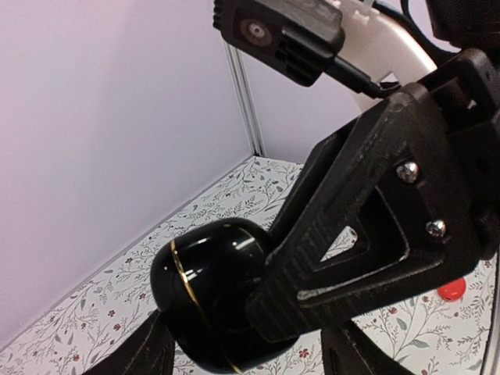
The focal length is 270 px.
### Suppose a depth sensor's output is colored so far things are bright and near things are dark. Which of the red disc or the small black earbud at (205, 273) shows up darker?
The small black earbud

### Suppose we store range-from-camera for the small black earbud at (205, 273) and the red disc. Which gets the maximum of the two ranges, the red disc or the small black earbud at (205, 273)?
The red disc

### After rotating the frame by 180°, which direction from the small black earbud at (205, 273), left or right, would you look to find the red disc?
Left

### If you listed the objects in the order a Hebrew reader scans a line, which comes last, the red disc or the small black earbud at (205, 273)?
The small black earbud

